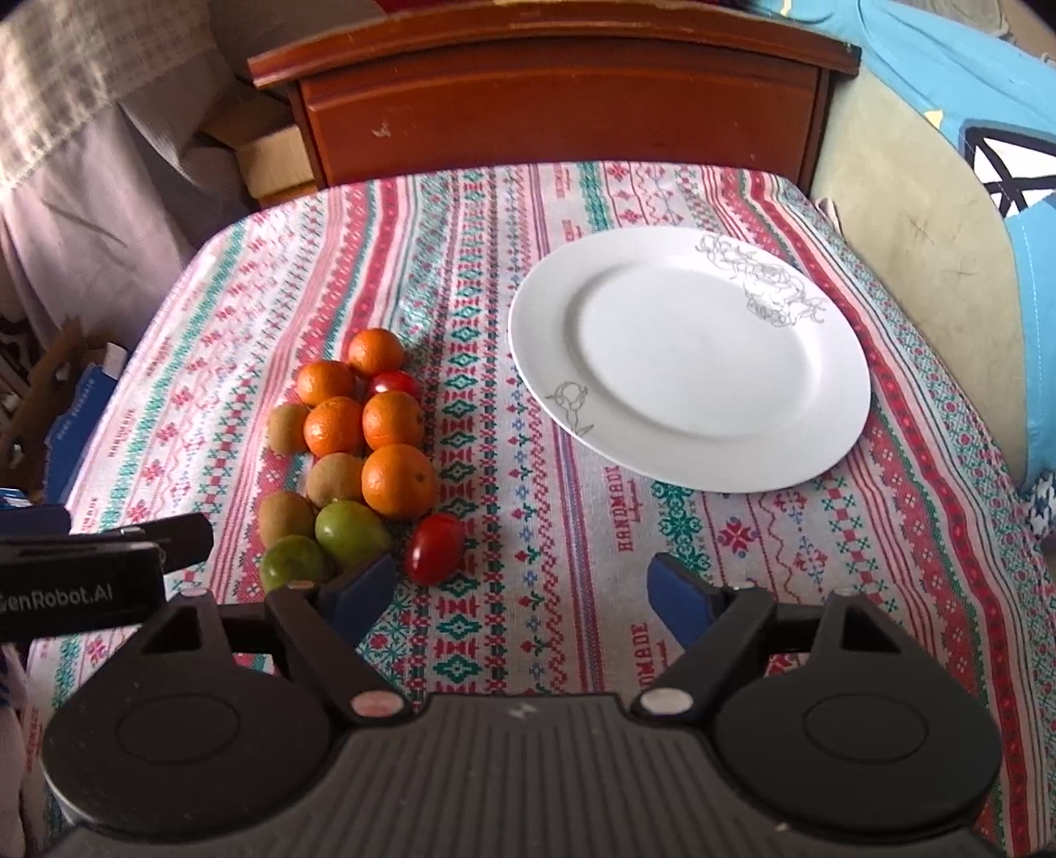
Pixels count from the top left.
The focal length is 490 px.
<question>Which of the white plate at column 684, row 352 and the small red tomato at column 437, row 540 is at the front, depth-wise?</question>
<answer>small red tomato</answer>
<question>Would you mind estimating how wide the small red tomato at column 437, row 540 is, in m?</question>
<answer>0.021</answer>
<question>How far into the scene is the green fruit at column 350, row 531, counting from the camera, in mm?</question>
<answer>184</answer>
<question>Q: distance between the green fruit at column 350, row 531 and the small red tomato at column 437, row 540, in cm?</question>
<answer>3.6</answer>
